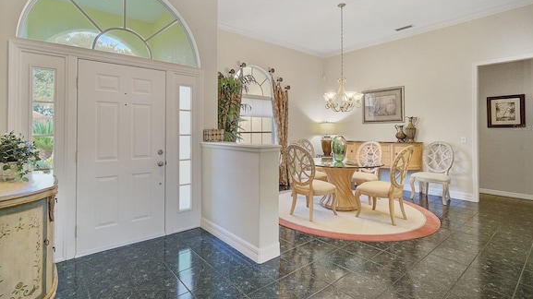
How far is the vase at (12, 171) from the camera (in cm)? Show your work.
Opposite edges: (11, 161), (11, 181)
True size ≈ 14.8 cm
Size in pixels = 181 - 161 = 20 px
Focal length ≈ 260 px
Distance = focal length × true size / size in pixels = 260 × 14.8 / 20 = 192.4 cm
